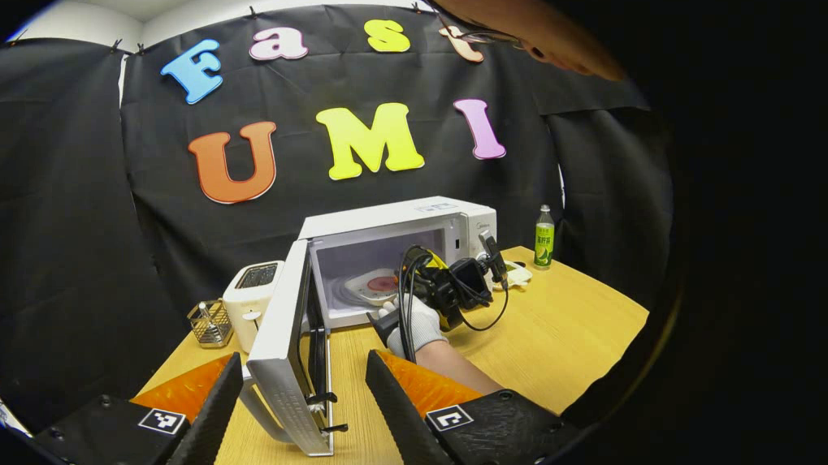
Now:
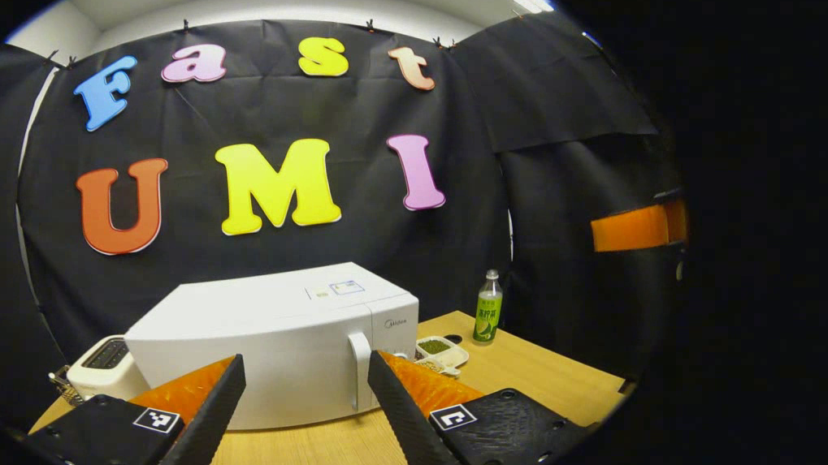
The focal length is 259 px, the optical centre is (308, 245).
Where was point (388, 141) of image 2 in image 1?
[455, 104]
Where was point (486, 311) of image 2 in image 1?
[543, 237]
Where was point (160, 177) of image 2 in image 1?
[271, 136]
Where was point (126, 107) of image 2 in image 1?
[223, 82]
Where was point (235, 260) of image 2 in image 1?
[340, 200]
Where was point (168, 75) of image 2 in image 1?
[256, 54]
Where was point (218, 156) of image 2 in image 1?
[318, 117]
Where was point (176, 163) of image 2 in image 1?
[283, 125]
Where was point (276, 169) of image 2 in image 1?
[368, 126]
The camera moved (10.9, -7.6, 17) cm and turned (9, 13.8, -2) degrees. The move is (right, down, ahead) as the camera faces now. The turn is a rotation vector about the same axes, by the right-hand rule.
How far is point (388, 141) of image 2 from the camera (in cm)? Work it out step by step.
Match in image 1: (455, 104)
Lens distortion: too large to triangulate
Depth ≈ 73.8 cm
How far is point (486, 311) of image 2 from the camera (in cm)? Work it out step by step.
Match in image 1: (543, 237)
Lens distortion: too large to triangulate
Depth ≈ 44.5 cm
